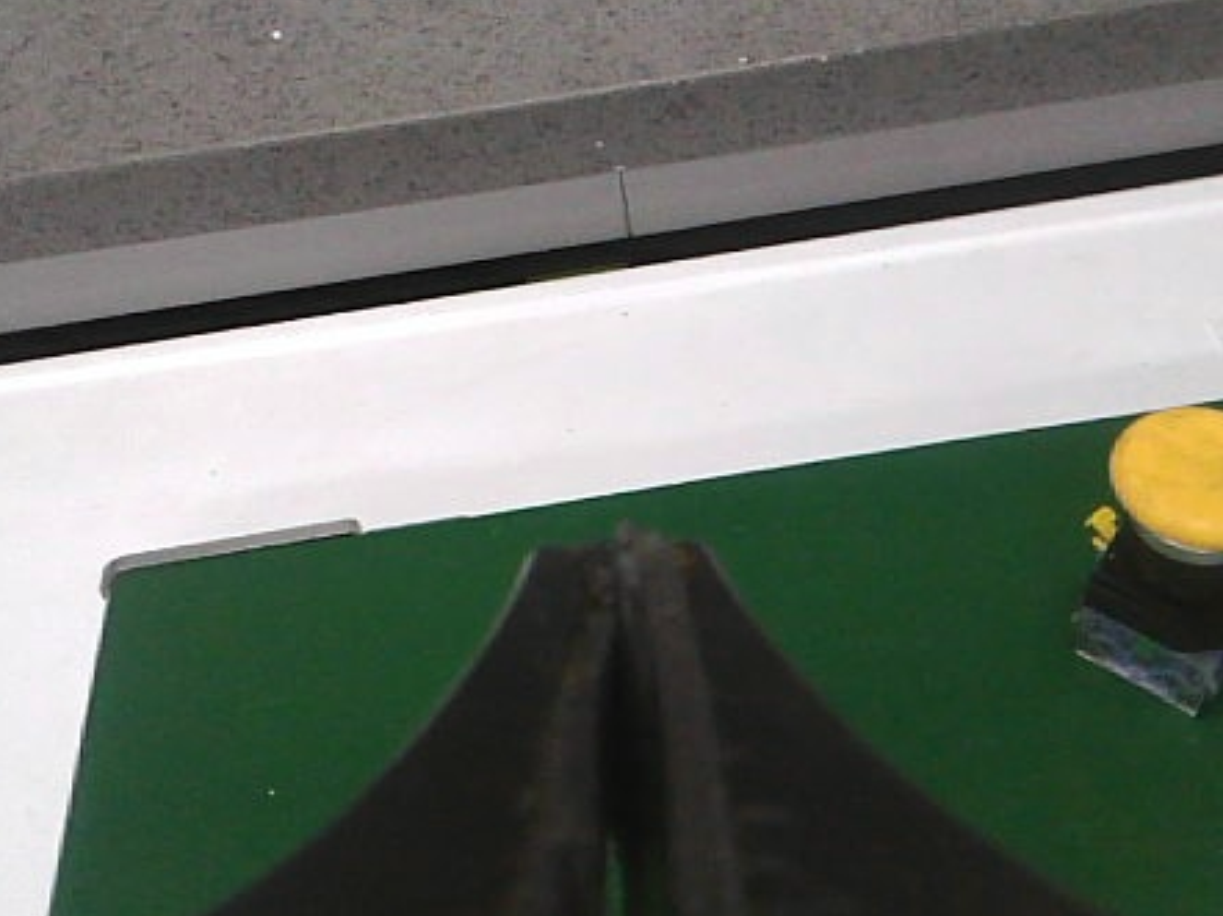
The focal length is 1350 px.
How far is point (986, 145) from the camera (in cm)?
55.2
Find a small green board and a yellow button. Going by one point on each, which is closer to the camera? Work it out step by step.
Small green board: at (264, 676), depth ≈ 38.1 cm
Yellow button: at (1199, 474), depth ≈ 29.0 cm
Comparison: 29.0 < 38.1
Closer: yellow button
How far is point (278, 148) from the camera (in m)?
0.51
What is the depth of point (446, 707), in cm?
8.9
